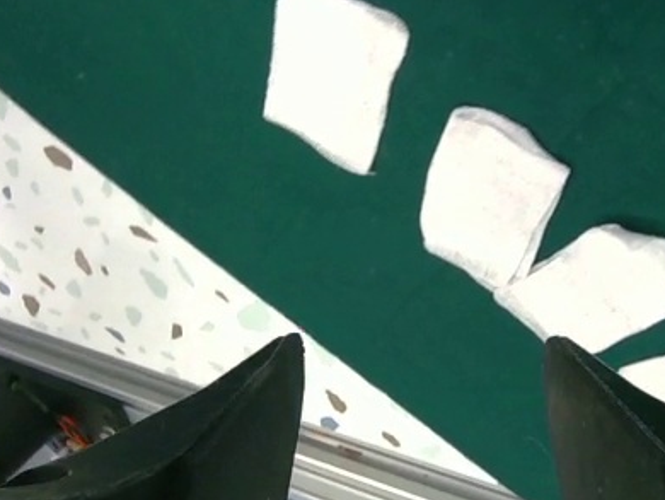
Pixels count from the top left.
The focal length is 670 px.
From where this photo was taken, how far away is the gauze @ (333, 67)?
Its depth is about 255 millimeters.

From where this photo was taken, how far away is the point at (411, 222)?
Its depth is about 280 millimeters.

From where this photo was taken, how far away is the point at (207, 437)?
Its depth is about 89 millimeters.

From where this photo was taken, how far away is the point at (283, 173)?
Its depth is about 302 millimeters.

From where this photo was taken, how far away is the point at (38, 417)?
Its depth is about 576 millimeters.

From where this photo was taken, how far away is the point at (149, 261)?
Its depth is about 403 millimeters.

